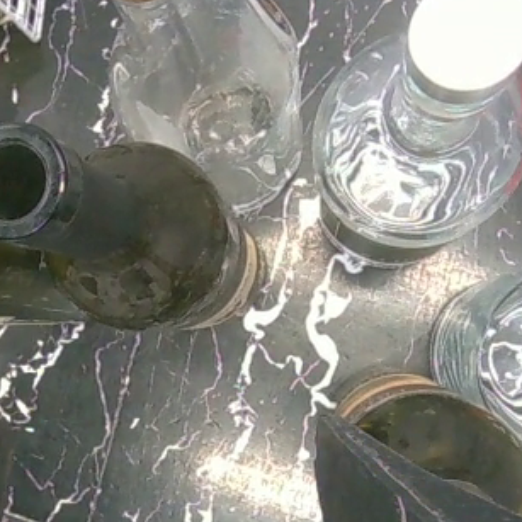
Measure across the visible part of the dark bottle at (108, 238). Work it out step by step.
True span ≈ 6.6 cm
Edges: (96, 319), (123, 146)
Span in pixels = √((123 − 96)² + (319 − 146)²) = 175 px
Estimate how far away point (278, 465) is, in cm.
43.7
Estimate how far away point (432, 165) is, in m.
0.260
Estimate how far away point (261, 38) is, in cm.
27.5
